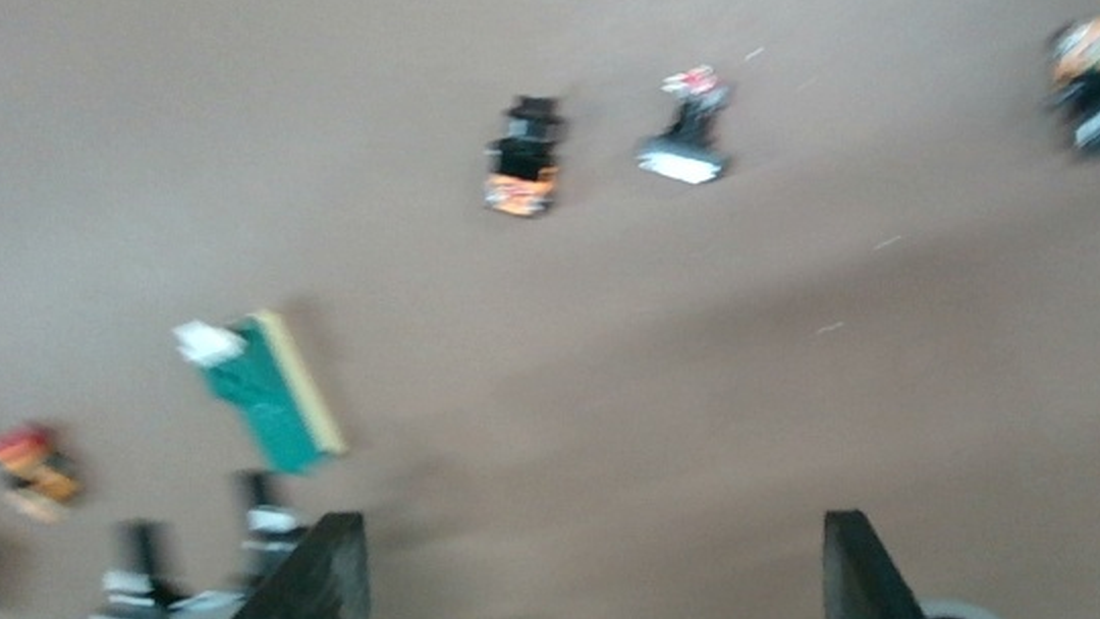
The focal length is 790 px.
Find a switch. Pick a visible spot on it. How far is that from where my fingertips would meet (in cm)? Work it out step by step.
Where the fingertips would meet: at (593, 538), depth ≈ 16.4 cm
Switch: at (273, 385), depth ≈ 57.8 cm
Forward = object depth - fingertip depth = 57.8 - 16.4 = 41.4 cm
Right of the fingertips ≈ -26.2 cm
Down from the fingertips ≈ 3.9 cm
Total distance = sqrt(forward^2 + right^2 + down^2) = sqrt(41.4^2 + (-26.2)^2 + 3.9^2) = 49.1 cm
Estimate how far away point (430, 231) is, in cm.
55.7
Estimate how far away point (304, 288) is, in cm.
58.7
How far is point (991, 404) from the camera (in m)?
0.511
